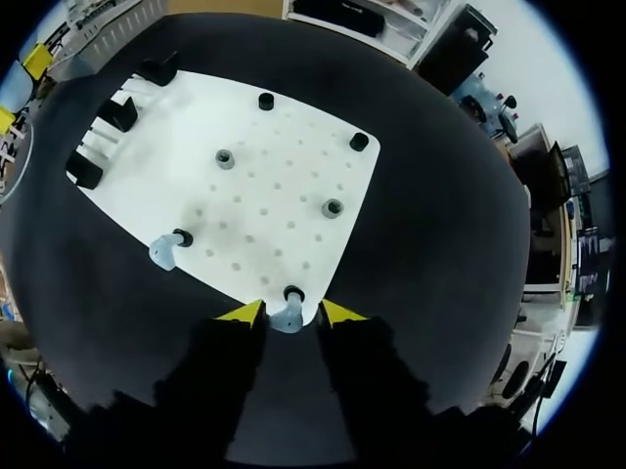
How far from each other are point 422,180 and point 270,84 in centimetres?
16.6

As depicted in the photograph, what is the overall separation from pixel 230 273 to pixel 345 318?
79mm

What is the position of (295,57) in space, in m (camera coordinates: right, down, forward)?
(-0.005, -0.187, 0.169)

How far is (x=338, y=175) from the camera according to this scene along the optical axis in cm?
14.9

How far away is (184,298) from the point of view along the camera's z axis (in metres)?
0.124

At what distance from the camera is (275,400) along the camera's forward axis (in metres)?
0.120

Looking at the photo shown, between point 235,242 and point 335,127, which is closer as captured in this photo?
point 235,242

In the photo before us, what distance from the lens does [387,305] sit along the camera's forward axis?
14.3cm

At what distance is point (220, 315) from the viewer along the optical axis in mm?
126

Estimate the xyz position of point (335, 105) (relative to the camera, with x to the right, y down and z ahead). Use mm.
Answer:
(32, -112, 163)

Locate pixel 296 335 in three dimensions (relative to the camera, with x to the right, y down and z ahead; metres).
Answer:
(-0.002, 0.075, 0.131)

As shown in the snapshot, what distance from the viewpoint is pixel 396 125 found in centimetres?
17.0

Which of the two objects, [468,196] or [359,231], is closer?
[359,231]

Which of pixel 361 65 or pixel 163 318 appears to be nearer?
pixel 163 318

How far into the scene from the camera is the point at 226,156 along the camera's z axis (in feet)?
0.429

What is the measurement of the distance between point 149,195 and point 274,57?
0.187 m

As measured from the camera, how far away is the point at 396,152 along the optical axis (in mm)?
164

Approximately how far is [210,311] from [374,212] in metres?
0.140

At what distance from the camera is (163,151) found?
132 mm

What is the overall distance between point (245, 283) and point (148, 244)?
8.0 centimetres

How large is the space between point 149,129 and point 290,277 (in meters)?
0.176
